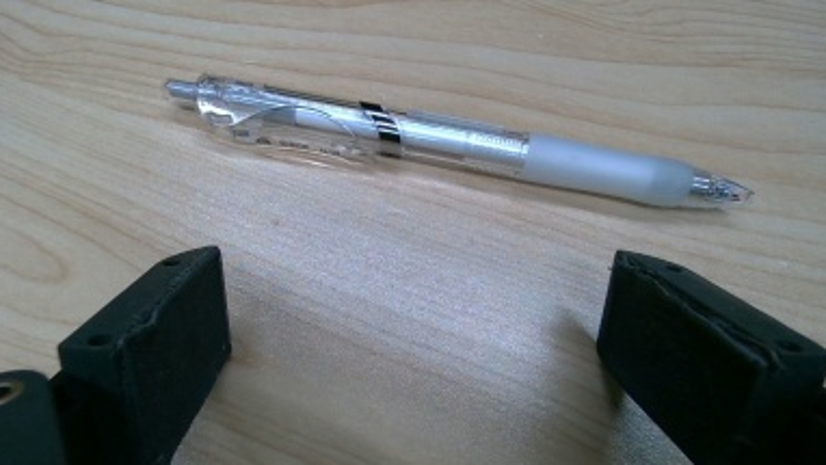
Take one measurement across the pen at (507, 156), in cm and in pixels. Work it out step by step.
Physical span ≈ 14.4 cm
Edge pixels: (176, 99), (747, 198)
Apparent span = sqrt((747 - 176)^2 + (198 - 99)^2) = 580 px
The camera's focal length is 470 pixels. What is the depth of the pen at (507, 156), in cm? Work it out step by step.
Distance = focal length * physical span / apparent span = 470 * 14.4 / 580 = 11.7 cm
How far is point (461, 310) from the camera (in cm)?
10.3
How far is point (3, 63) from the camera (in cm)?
13.8
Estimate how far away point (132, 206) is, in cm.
11.5
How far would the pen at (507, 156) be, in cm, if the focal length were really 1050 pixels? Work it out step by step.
Distance = focal length * physical span / apparent span = 1050 * 14.4 / 580 = 26.1 cm
